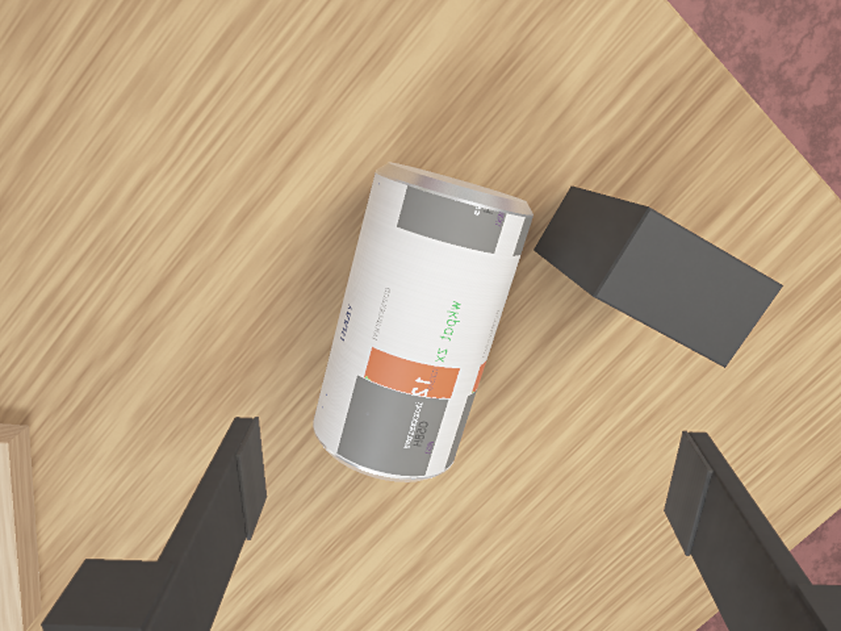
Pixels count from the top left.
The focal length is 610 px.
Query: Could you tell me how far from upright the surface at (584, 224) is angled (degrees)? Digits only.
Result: 0
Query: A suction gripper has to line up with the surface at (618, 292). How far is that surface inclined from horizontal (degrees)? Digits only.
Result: 0
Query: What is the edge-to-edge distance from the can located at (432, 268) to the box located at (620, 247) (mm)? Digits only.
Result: 15
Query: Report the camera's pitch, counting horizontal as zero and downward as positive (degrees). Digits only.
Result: 73
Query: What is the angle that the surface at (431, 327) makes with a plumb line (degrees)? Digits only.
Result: 87
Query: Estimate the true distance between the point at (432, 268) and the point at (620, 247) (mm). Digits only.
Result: 65
